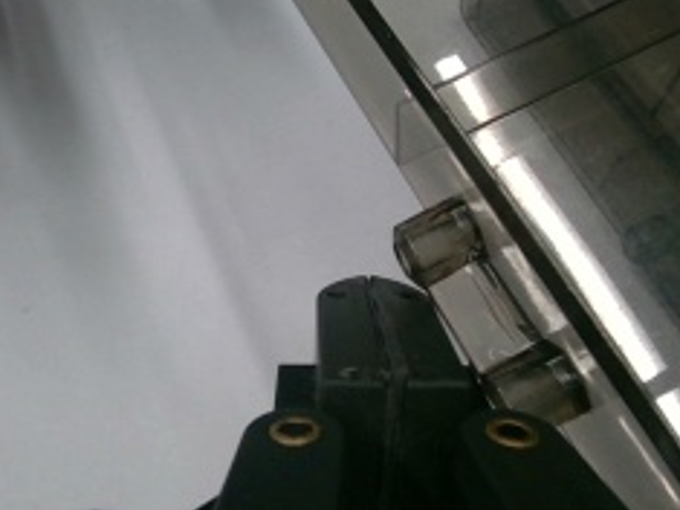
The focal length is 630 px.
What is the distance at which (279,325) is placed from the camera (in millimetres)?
181

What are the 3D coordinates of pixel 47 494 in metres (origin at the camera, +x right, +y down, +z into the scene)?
(-0.079, 0.065, 0.163)

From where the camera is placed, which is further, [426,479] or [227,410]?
[227,410]

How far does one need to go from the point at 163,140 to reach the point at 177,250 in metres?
0.043

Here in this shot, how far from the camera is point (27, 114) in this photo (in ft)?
0.721

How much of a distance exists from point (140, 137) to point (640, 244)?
158 mm

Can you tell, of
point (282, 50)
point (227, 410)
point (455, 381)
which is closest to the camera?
point (455, 381)

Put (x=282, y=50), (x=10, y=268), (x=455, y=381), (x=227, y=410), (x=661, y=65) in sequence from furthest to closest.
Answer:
(x=282, y=50) → (x=10, y=268) → (x=227, y=410) → (x=661, y=65) → (x=455, y=381)

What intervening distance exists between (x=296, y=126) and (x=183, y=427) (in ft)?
0.340

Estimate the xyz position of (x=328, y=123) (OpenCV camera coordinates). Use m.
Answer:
(-0.004, -0.043, 0.211)

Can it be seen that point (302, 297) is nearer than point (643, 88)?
No

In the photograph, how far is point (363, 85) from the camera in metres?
0.214

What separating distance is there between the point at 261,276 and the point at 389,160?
5.5 centimetres

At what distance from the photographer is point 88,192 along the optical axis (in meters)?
0.205

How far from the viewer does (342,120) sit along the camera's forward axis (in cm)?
21.1

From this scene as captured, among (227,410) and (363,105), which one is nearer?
(227,410)

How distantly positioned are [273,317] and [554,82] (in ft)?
0.348

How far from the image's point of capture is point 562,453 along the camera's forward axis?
65mm

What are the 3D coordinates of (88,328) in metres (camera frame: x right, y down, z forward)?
(-0.075, 0.022, 0.184)

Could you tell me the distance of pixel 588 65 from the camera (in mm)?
171

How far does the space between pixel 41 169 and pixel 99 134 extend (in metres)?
0.023

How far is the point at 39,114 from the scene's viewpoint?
0.721ft

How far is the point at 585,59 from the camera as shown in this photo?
17.1 centimetres
